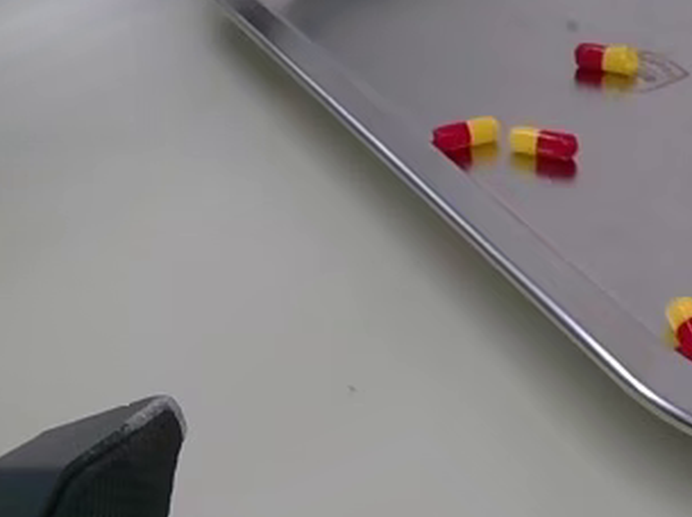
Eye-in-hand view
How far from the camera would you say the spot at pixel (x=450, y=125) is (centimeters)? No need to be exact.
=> Around 25 cm
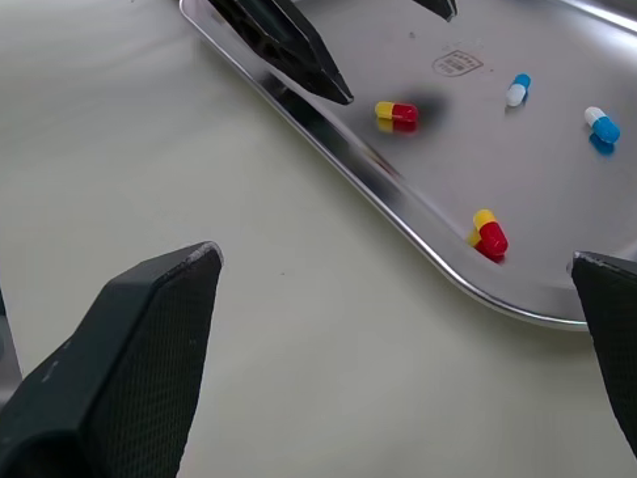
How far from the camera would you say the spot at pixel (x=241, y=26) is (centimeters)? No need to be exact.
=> Around 22 cm
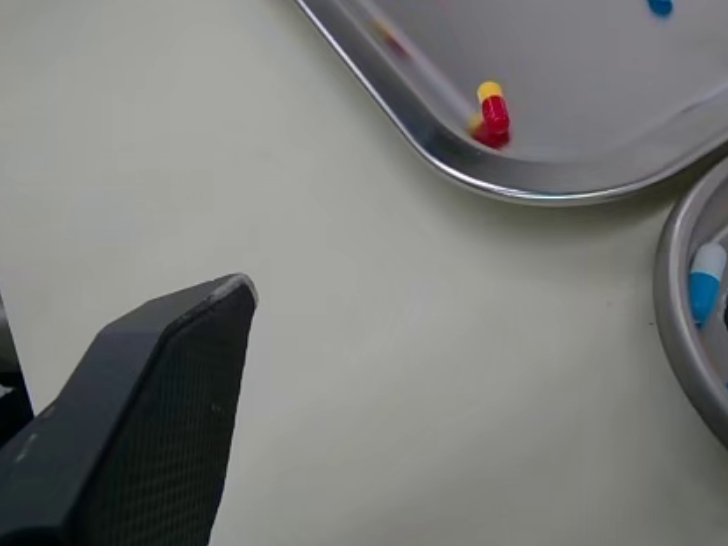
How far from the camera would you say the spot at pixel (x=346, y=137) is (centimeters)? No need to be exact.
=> Around 22 cm
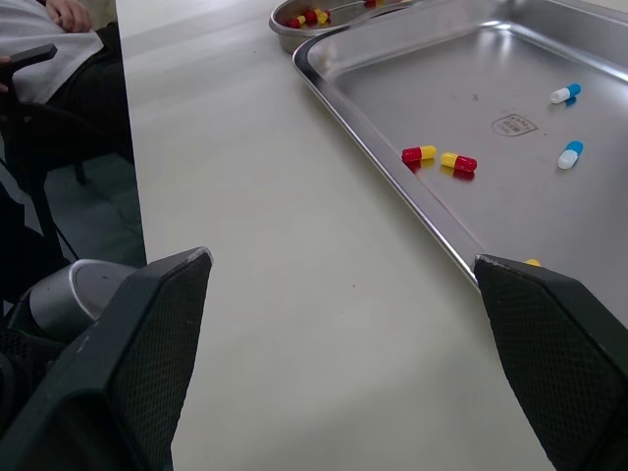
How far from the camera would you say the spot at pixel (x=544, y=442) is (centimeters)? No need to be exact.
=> Around 7 cm
